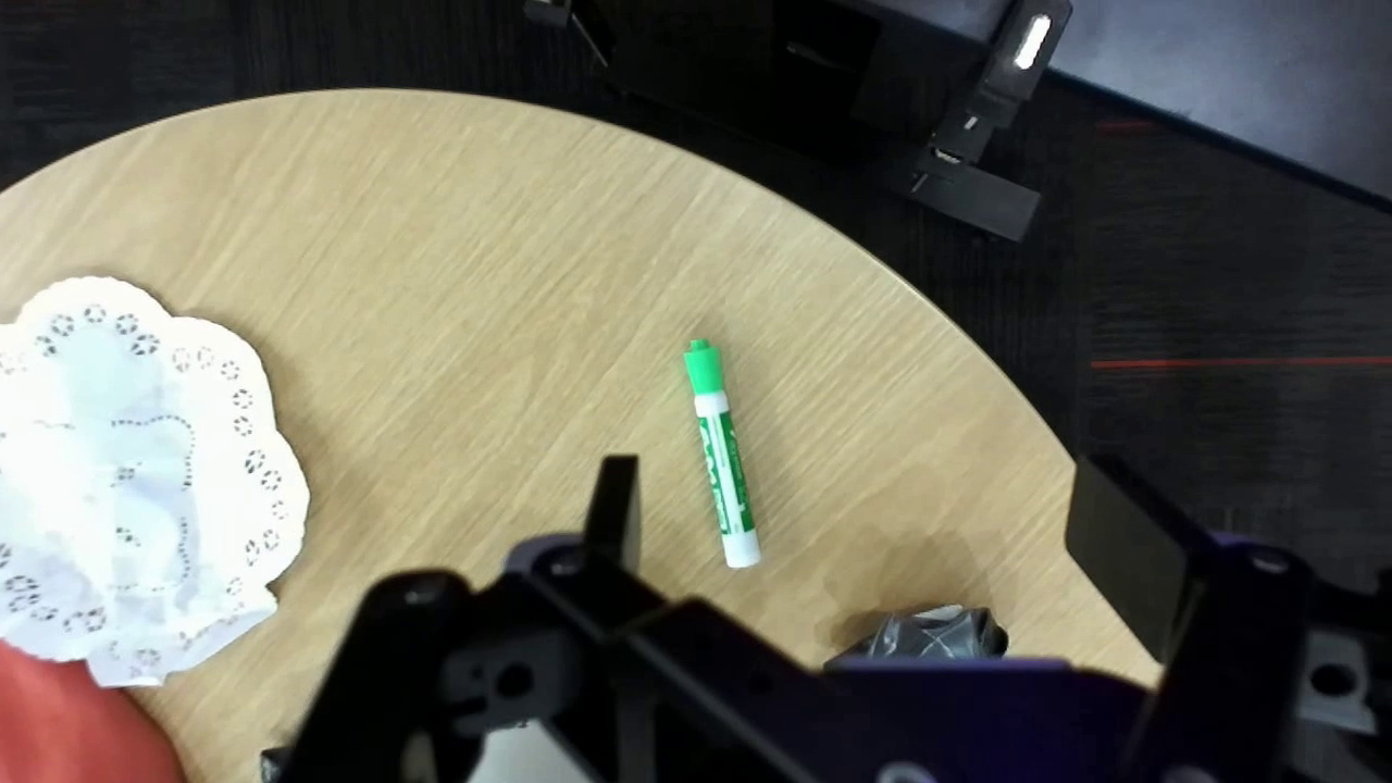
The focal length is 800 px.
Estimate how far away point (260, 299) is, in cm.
42.4
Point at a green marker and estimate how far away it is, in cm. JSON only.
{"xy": [703, 357], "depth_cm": 39.4}
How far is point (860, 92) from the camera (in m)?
1.09
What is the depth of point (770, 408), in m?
0.42
